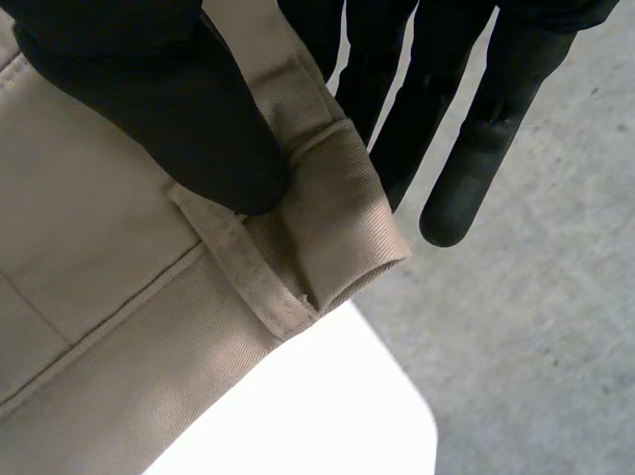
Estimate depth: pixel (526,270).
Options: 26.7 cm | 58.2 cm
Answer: 58.2 cm
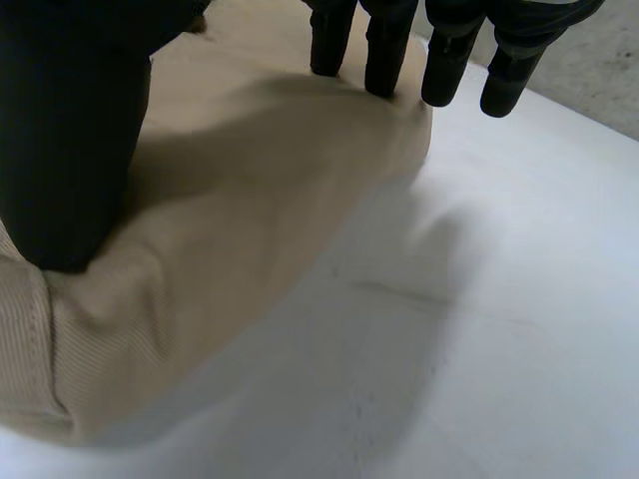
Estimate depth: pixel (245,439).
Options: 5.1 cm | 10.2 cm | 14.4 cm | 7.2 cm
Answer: 10.2 cm
